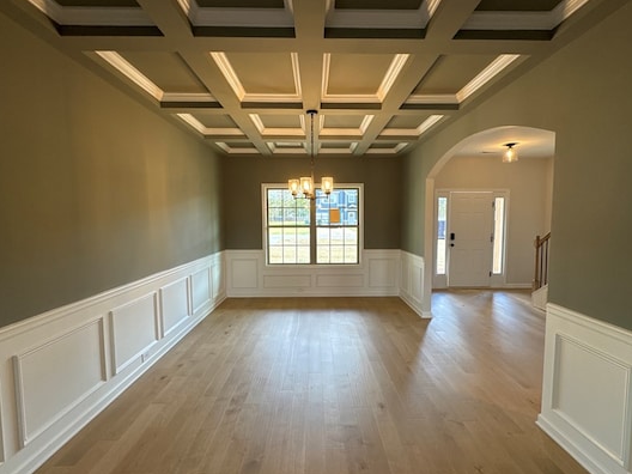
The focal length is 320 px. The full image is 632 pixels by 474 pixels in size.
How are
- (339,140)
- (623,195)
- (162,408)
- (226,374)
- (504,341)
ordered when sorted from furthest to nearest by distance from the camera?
(339,140)
(504,341)
(226,374)
(162,408)
(623,195)

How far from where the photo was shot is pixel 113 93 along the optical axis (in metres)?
2.92

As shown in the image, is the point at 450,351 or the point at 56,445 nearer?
the point at 56,445

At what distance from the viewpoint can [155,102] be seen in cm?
335

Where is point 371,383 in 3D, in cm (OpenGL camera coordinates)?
(53, -140, -306)

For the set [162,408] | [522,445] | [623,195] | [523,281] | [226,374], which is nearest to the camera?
[623,195]

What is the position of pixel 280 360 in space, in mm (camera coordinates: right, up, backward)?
(-388, -1370, -3562)

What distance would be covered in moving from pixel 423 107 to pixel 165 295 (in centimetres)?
366

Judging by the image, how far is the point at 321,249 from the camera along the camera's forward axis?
21.6 feet

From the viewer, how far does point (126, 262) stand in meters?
3.10

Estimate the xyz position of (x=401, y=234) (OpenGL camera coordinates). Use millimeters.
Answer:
(1702, 56, -6389)

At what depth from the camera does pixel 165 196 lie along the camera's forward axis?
12.9 ft

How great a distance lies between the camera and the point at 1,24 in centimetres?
188

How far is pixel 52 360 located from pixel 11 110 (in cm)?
161

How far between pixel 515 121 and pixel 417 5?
53.7 inches

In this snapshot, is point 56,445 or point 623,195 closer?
point 623,195

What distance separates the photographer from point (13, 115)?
1.95 metres

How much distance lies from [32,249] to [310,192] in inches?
115

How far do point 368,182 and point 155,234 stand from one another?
4101mm

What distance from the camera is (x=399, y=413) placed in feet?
8.48

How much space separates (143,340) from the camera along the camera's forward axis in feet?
11.1

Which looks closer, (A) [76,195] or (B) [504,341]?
(A) [76,195]

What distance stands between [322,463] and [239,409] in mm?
898
